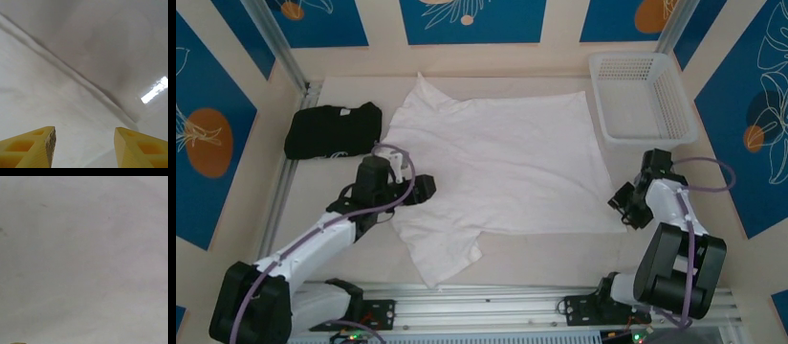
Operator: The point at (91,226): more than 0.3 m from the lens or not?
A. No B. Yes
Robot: A. No
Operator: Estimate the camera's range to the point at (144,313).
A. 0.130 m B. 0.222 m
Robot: B. 0.222 m
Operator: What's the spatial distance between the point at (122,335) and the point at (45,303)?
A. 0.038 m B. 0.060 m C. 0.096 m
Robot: B. 0.060 m
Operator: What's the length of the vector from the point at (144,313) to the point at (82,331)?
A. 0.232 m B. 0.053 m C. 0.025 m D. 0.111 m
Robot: B. 0.053 m
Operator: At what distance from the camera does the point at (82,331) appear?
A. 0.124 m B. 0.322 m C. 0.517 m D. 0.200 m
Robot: D. 0.200 m
